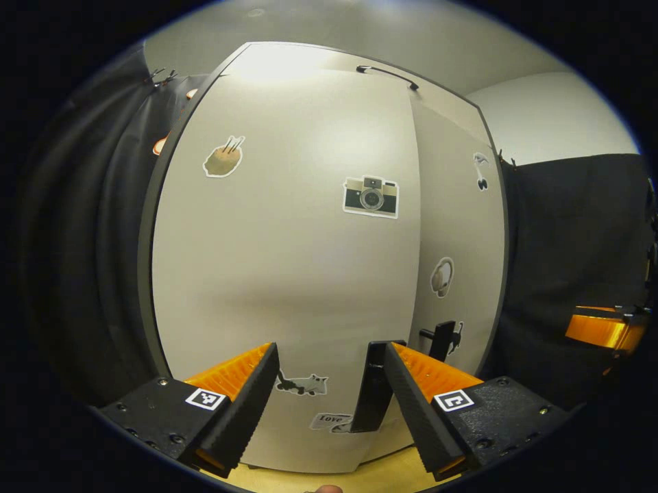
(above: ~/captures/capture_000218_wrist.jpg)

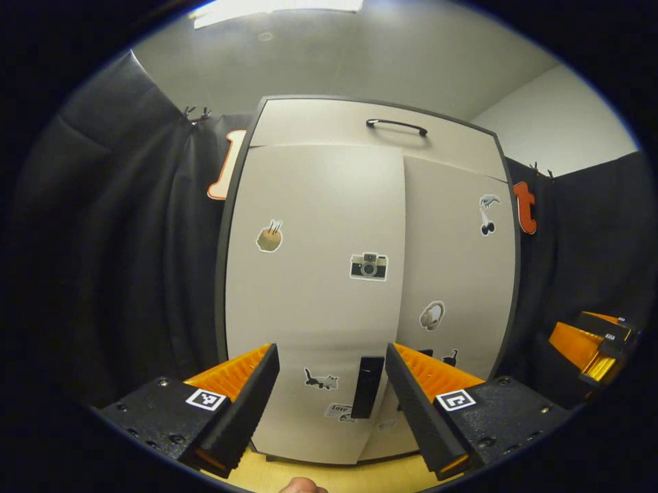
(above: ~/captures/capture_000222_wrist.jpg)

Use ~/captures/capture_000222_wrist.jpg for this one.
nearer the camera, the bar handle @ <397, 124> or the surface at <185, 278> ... the bar handle @ <397, 124>
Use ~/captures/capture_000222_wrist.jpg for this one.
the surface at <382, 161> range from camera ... 293 millimeters
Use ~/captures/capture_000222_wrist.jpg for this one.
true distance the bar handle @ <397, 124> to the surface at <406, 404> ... 448 millimeters
